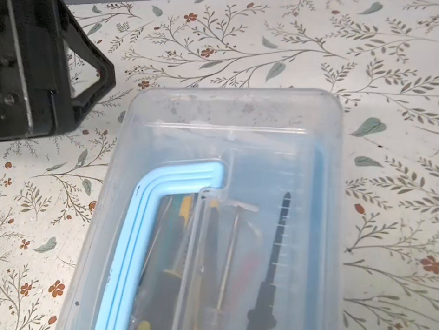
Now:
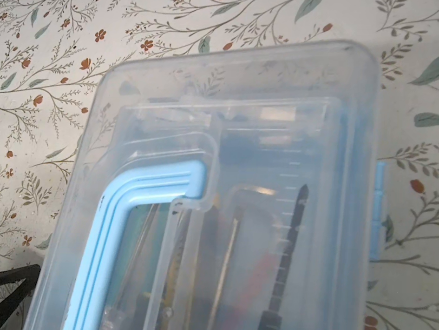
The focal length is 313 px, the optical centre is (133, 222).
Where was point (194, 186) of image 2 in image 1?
[217, 180]
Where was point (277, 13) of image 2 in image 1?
[251, 73]
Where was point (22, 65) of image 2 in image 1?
hidden
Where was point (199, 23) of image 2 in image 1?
[189, 73]
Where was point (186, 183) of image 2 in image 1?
[210, 177]
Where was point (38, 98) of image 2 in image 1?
hidden
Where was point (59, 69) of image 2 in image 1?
hidden
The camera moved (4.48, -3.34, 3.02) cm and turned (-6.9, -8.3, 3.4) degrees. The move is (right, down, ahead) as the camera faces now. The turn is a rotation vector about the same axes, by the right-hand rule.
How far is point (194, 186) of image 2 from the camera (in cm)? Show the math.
Match in image 1: (217, 180)
Lens distortion: small
Without the rotation = (217, 180) rotated by (6.9, 8.3, -3.4) degrees = (267, 131)
Shift in x = 267 − 194 = 73 px
Pixels from centre = 267 − 133 = 134 px
Depth = (focal length × move right − pixels from centre × move ahead) / shift = (313 × 4.48 − 134 × 3.02) / 73 = (1402.24 − 404.68) / 73 = 997.56 / 73 = 13.7 cm
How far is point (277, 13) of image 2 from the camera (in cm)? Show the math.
Match in image 1: (251, 73)
Lens distortion: small, but non-square pixels can throw off triangulation
Depth by eye ≈ 29.8 cm
